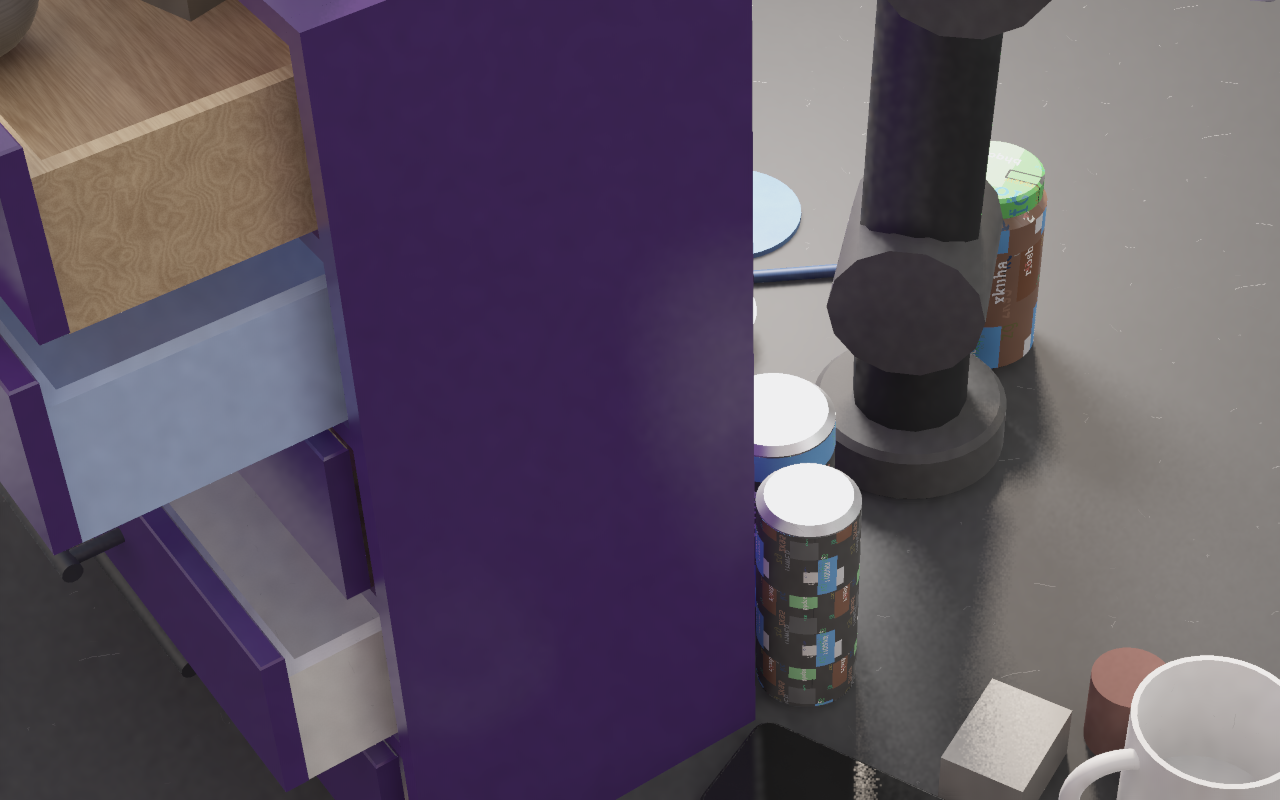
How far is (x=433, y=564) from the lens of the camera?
3.288ft

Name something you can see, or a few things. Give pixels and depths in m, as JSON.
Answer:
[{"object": "block", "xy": [1005, 747], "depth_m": 1.158}]

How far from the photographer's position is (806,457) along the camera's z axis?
1.20 m

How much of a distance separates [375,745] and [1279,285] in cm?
69.7

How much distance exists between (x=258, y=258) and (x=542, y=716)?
0.26 m

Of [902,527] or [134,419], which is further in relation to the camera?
[902,527]

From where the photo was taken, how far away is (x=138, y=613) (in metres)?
1.22

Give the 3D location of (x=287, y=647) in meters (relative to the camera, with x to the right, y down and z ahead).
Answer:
(-0.170, 0.119, 1.119)

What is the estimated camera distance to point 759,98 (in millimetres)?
1656

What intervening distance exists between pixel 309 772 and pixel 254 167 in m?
0.33

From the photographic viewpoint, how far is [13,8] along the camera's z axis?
3.107ft

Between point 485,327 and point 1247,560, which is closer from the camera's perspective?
point 485,327

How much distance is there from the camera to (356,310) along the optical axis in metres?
0.90

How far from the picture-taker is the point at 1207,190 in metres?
1.55

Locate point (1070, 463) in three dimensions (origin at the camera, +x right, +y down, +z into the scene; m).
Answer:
(0.252, 0.037, 1.359)

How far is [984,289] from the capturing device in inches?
49.38

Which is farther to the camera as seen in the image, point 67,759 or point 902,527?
point 902,527

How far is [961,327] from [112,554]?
0.46 meters
